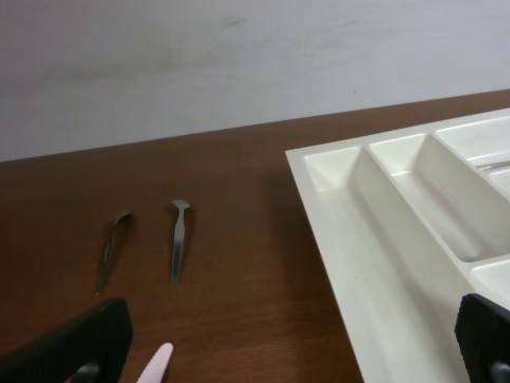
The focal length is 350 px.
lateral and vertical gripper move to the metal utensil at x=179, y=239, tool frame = 12.8 cm left, 13.8 cm down
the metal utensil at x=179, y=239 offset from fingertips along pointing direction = 24.1 cm
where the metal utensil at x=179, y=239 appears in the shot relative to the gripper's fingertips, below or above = above
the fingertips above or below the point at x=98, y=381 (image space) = above
